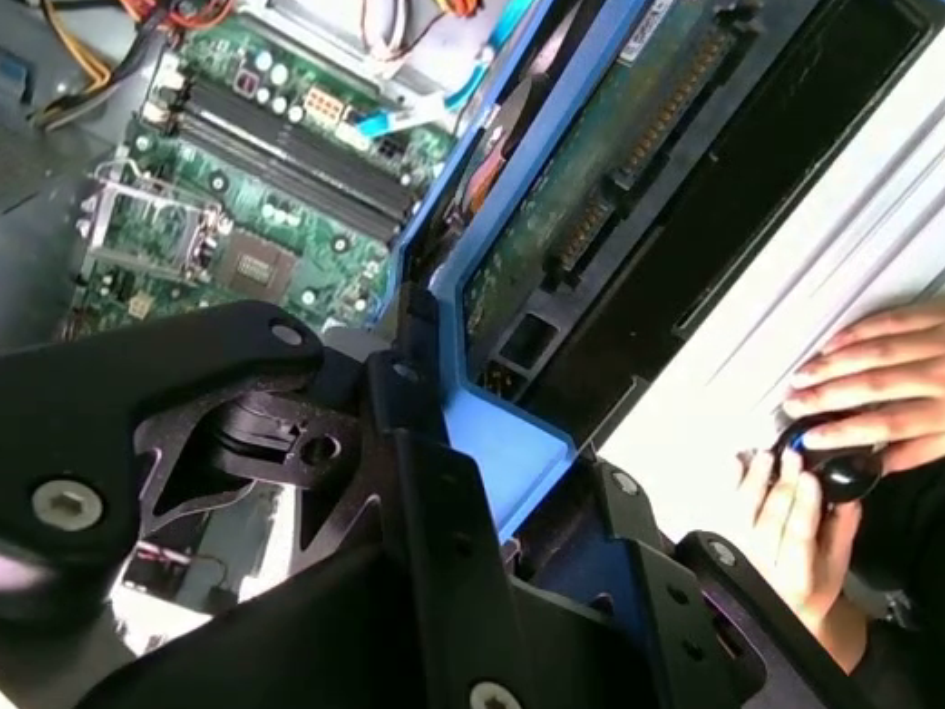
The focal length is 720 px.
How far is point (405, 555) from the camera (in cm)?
7.9
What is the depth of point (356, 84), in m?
0.375
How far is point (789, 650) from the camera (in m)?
0.104
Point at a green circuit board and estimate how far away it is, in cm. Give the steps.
Position in the image: (238, 53)
Endpoints: (301, 126), (330, 72)
Size in pixels = √((330 − 301)² + (126 − 72)²) = 61 px
Physical size ≈ 3.1 cm
Depth = focal length × physical size ÷ size in pixels = 720 × 3.1 ÷ 61 = 36.6 cm
